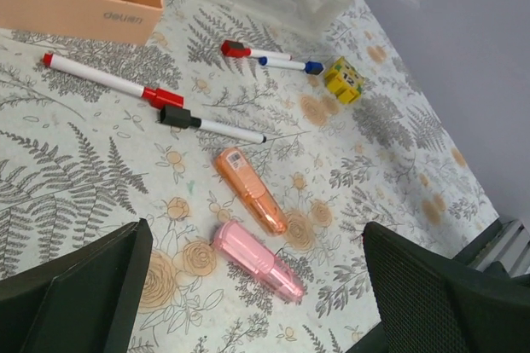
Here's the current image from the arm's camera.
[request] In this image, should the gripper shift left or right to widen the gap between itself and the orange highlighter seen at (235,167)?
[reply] Right.
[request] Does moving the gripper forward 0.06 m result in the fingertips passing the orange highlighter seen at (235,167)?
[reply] No.
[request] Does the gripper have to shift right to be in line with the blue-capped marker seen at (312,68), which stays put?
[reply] Yes.
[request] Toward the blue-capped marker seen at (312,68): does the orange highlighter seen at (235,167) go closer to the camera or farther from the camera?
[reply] Farther.
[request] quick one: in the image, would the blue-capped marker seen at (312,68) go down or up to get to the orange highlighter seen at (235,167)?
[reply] Down.
